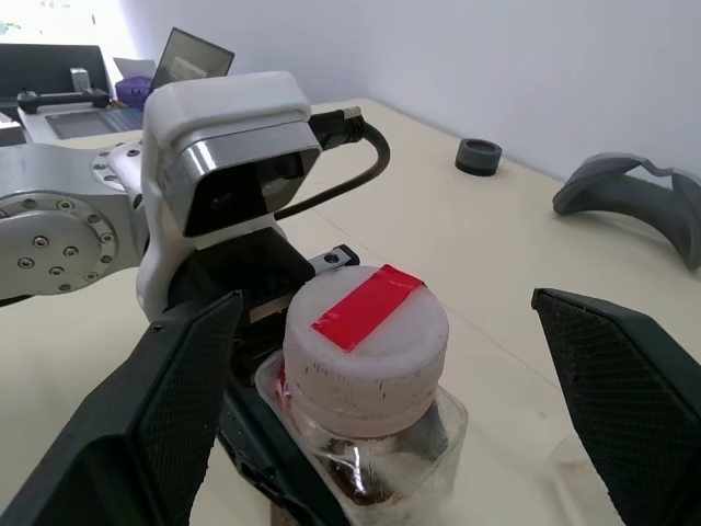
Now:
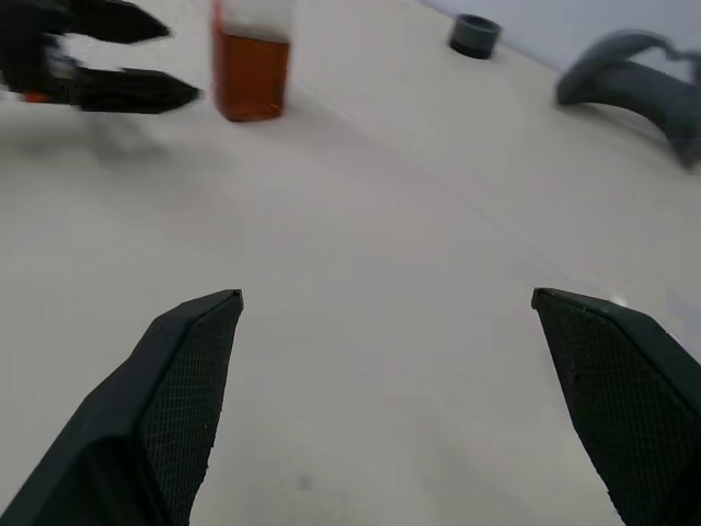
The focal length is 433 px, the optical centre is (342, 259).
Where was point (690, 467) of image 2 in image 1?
on the gripper
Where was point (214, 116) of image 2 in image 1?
hidden
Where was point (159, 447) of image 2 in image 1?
on the gripper
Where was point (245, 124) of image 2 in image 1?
hidden
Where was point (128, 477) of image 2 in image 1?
on the gripper
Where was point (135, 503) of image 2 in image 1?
on the gripper
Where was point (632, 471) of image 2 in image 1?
on the gripper
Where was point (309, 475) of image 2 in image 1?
out of view
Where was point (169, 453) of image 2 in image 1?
on the gripper
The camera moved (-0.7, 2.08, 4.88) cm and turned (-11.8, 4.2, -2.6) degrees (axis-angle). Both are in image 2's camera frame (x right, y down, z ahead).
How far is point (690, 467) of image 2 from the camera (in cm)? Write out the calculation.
Match in image 1: it moves with the camera, so can't triangulate
Estimated depth ≈ 5.7 cm
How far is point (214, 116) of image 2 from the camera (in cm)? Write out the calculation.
Match in image 1: hidden, so can't triangulate
Estimated depth ≈ 35.7 cm
